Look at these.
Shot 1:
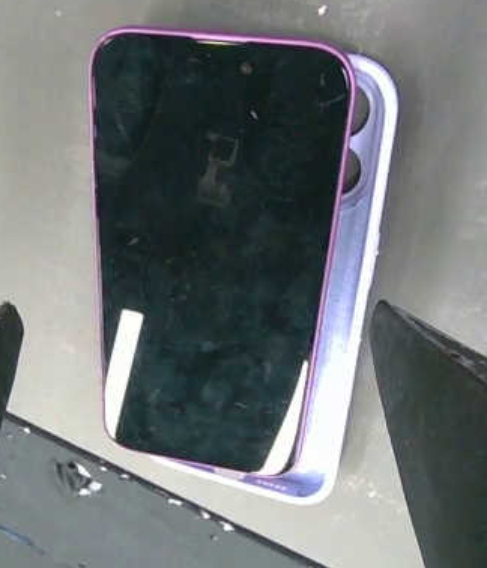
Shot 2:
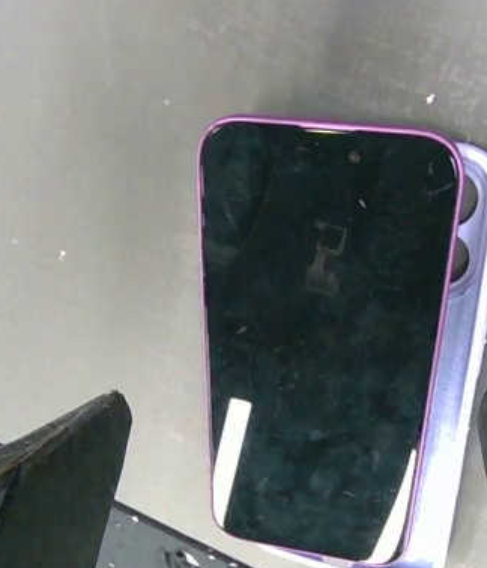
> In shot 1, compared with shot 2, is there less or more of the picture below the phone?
more
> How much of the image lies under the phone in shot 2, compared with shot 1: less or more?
less
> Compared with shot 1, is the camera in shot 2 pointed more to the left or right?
left
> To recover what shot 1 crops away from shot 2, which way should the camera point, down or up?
up
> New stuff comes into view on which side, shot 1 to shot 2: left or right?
left
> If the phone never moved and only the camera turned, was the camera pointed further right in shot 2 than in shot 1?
no
